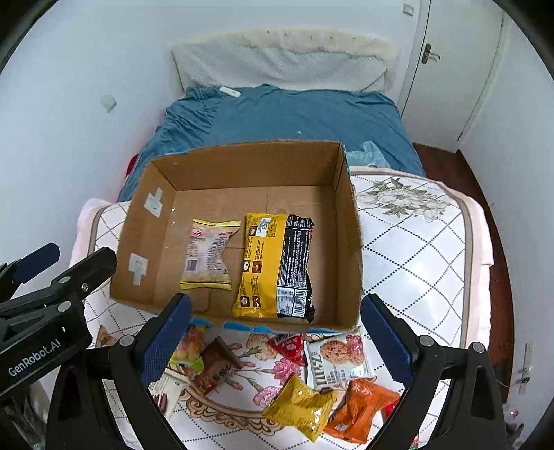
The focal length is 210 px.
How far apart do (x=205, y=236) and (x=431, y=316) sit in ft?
1.25

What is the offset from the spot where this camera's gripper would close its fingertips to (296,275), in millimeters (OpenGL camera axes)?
(26, -20, -159)

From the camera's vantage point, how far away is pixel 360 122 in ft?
3.33

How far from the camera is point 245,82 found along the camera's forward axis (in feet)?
4.04

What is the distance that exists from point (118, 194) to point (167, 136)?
42.5 centimetres

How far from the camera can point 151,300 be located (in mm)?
335

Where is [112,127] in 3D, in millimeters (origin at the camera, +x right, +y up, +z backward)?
(-806, 520, -725)

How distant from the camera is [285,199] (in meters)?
0.38

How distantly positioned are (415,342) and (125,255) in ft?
1.21

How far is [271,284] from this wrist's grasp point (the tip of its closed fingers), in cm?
16.2

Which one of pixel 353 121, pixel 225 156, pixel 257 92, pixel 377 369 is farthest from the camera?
pixel 257 92

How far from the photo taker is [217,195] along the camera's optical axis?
40.5 centimetres

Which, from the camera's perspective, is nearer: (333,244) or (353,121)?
(333,244)

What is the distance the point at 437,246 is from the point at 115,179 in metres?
1.24

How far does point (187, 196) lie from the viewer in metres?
0.41

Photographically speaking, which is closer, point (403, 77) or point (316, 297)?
point (316, 297)

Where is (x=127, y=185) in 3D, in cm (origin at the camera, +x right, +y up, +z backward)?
(-74.4, 23.9, -86.1)

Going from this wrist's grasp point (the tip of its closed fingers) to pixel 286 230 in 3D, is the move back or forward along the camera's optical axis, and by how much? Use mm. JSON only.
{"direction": "forward", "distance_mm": 187}

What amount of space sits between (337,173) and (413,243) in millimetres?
167

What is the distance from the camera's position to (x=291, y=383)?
259mm

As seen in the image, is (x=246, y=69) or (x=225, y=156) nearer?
(x=225, y=156)

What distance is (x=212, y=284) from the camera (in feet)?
1.05

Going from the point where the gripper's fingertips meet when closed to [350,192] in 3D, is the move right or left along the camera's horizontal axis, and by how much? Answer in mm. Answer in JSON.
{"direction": "right", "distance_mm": 93}

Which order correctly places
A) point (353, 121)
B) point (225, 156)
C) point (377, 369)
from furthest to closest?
point (353, 121), point (225, 156), point (377, 369)

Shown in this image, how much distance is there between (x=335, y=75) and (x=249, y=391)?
1626mm

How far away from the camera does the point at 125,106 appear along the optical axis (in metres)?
0.77

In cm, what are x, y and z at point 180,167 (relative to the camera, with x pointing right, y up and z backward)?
(-17.5, 12.2, -35.1)
